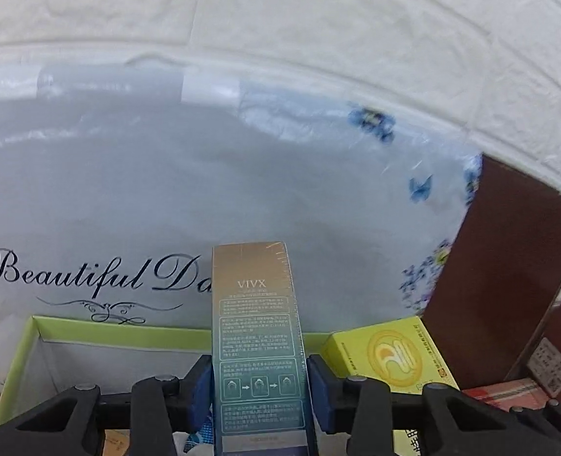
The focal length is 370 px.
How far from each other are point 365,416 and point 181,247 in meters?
0.154

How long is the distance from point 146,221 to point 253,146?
7.2 cm

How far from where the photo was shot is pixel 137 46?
0.567 ft

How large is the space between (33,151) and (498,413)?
0.225 meters

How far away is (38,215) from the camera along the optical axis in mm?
174

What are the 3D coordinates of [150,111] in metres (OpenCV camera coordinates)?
(-0.064, -0.061, 0.170)

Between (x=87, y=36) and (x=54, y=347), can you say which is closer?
(x=87, y=36)

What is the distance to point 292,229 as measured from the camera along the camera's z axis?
217mm

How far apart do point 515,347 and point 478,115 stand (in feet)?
0.922

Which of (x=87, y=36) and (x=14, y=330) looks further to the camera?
(x=14, y=330)

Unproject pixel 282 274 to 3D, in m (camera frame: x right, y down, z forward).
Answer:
(0.001, 0.021, 0.162)

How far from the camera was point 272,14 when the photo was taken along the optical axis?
0.599 ft

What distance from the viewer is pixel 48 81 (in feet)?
0.491

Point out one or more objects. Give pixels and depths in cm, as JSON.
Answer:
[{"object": "yellow tablet box", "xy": [389, 354], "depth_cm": 18.0}, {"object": "open green-rimmed box", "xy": [21, 359], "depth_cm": 17.1}, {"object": "white brick wall", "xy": [315, 1], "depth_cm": 18.3}]

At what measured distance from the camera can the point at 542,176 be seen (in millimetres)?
268

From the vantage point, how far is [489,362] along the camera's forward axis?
1.137 feet

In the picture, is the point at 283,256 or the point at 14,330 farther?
the point at 14,330

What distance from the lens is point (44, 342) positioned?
20.6cm
